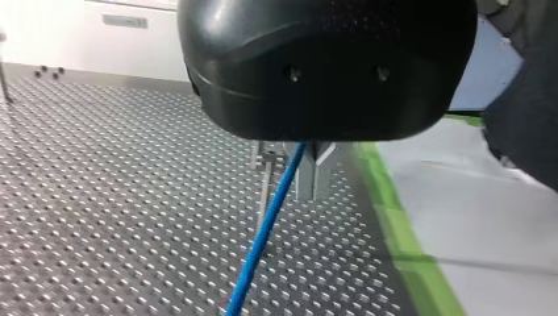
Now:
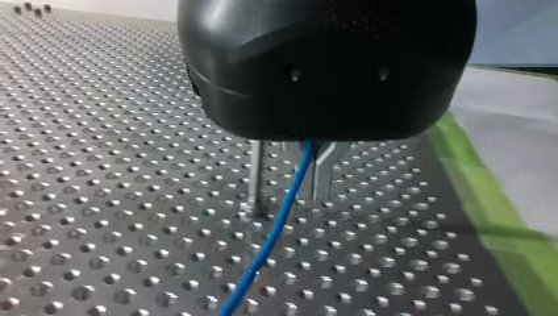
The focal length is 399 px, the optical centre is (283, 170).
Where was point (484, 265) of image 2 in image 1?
[395, 280]
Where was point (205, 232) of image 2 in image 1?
[231, 268]
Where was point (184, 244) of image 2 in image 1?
[220, 276]
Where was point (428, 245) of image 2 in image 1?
[363, 269]
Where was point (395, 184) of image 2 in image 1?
[344, 227]
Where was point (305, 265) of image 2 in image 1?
[293, 286]
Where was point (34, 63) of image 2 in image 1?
[73, 132]
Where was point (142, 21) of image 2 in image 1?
[141, 79]
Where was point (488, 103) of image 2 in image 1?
[411, 151]
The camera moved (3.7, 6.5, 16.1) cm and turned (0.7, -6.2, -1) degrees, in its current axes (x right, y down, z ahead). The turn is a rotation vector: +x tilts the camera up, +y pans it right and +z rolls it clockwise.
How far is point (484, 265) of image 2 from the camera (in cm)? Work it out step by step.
Match in image 1: (395, 280)
Lens distortion: small
With the camera's turn undone = (395, 280) rotated by (-0.7, 6.2, 1) degrees = (442, 292)
Shift in x = 442 - 484 = -42 px
Pixels from centre = 442 - 283 = 159 px
Depth = (focal length × move right - pixels from centre × move ahead) / shift = (399 × 3.7 - 159 × 16.1) / (-42) = (1476.3 - 2559.9) / (-42) = -1083.6 / (-42) = 25.8 cm
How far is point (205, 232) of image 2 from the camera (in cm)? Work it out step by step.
Match in image 1: (231, 268)
Lens distortion: small
With the camera's turn undone = (231, 268) rotated by (-0.7, 6.2, 1) degrees = (273, 272)
Shift in x = 273 - 205 = 68 px
Pixels from centre = 273 - 283 = -10 px
Depth = (focal length × move right - pixels from centre × move ahead) / shift = (399 × 3.7 - (-10) × 16.1) / 68 = (1476.3 - (-161)) / 68 = 1637.3 / 68 = 24.1 cm
